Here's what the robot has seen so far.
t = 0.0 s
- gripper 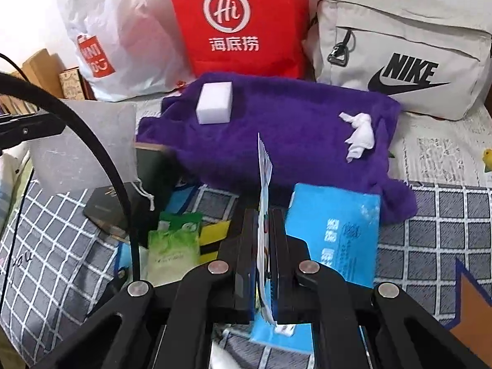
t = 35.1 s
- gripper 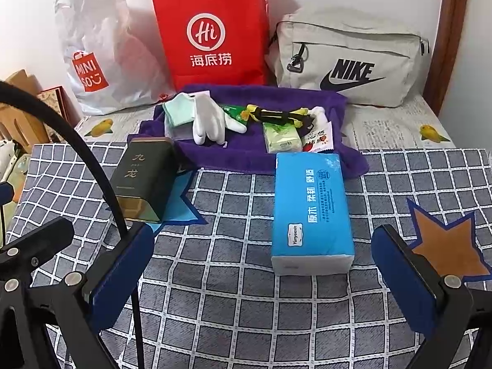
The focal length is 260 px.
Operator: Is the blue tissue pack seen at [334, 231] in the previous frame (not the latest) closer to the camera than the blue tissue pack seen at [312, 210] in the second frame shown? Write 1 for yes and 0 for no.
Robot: 1
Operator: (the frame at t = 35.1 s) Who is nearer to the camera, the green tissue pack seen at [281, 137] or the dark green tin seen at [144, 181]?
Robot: The dark green tin.
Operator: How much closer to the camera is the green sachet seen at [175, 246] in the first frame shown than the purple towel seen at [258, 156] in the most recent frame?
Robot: 6 in.
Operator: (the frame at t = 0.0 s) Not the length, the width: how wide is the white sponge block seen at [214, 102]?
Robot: 2 in.
